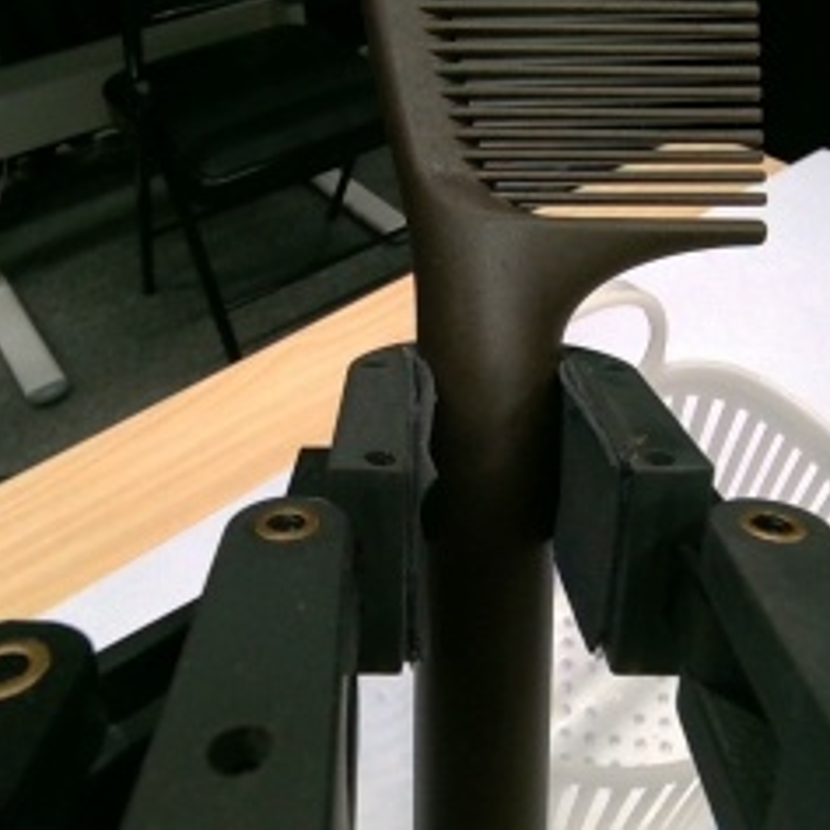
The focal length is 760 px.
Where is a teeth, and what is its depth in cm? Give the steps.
Pixel: (600, 82)
Endpoints: (448, 107), (756, 100)
Apparent size = √((756 - 448)² + (107 - 100)²) = 308 px
Real size ≈ 4.2 cm
Depth = focal length × real size / apparent size = 760 × 4.2 / 308 = 10.4 cm
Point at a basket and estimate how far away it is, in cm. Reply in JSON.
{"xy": [621, 786], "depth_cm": 18.9}
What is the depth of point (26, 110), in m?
1.367
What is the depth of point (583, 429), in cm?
9.2
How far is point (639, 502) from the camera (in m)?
0.078
